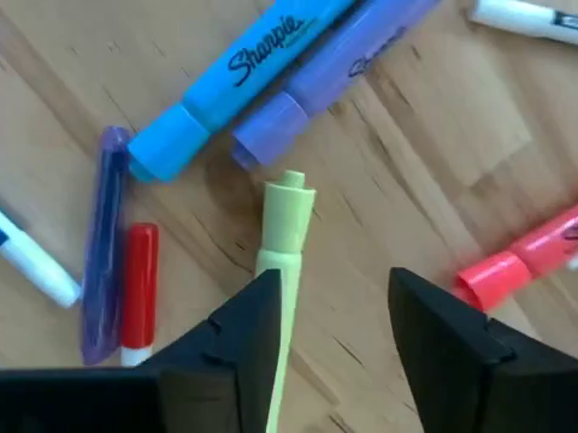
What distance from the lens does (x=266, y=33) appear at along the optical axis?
0.127m

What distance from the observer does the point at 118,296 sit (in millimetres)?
148

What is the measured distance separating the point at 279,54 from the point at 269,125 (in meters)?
0.023

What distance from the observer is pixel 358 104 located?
0.487 ft

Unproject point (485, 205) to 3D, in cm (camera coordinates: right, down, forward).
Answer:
(8.2, -0.5, 16.0)

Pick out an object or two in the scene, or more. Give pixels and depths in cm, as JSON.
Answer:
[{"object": "light-green marker", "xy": [281, 242], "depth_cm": 13.9}]

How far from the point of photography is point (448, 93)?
0.495 ft

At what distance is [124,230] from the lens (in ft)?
0.485

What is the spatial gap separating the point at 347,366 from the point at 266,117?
109 mm

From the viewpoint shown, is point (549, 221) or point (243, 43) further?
point (549, 221)

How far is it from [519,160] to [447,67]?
5.0 cm

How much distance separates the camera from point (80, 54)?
0.137 meters

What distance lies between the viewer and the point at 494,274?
0.151m

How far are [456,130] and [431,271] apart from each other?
0.193 feet

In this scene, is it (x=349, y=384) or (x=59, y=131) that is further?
(x=349, y=384)

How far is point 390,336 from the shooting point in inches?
6.55

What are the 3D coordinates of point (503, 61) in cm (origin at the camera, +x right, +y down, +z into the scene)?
(8.5, -6.1, 15.1)
